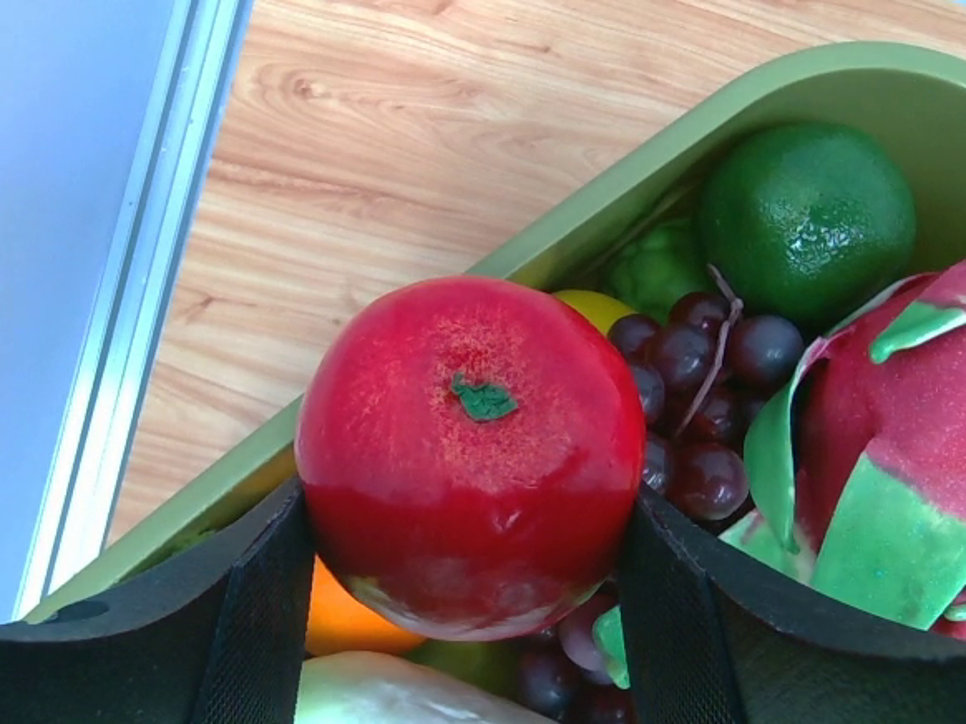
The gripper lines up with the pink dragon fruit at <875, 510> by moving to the right.
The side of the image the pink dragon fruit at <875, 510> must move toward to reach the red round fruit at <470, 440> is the left.
